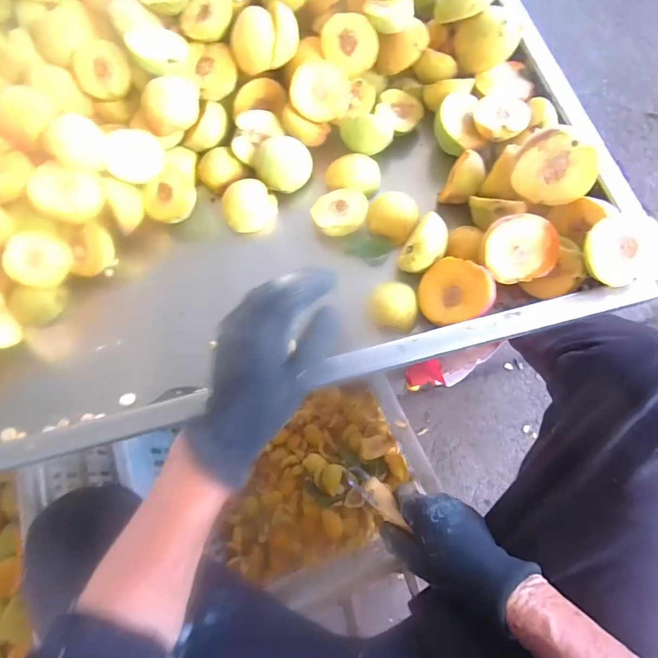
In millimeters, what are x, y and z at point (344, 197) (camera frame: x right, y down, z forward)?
(18, -144, 438)

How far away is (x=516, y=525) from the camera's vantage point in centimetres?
38.2

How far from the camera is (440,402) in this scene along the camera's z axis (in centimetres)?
78.1

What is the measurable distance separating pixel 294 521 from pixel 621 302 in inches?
20.31

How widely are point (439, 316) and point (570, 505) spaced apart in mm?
198

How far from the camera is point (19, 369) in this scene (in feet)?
1.491

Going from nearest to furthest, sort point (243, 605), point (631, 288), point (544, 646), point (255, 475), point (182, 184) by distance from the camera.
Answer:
point (544, 646)
point (631, 288)
point (243, 605)
point (182, 184)
point (255, 475)

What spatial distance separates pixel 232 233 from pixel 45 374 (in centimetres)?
25.2

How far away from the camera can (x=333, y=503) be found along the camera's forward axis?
60.4 centimetres

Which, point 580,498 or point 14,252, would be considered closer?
point 580,498

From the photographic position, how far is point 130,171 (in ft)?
1.469

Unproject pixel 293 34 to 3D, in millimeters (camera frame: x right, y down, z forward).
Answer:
(-38, -330, 445)

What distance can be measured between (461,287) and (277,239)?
236 mm

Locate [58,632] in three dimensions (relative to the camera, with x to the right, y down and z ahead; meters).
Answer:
(-0.151, 0.171, 0.249)

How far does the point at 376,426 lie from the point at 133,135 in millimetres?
502

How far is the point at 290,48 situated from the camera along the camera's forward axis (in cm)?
45.2

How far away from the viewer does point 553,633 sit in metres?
0.301

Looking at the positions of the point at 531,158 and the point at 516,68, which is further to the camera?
the point at 516,68

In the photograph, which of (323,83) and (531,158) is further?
(323,83)

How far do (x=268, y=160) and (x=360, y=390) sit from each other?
0.392 meters

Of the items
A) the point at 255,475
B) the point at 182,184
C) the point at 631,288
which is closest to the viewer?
the point at 631,288

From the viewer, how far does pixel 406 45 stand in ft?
1.473

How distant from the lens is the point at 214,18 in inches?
18.04
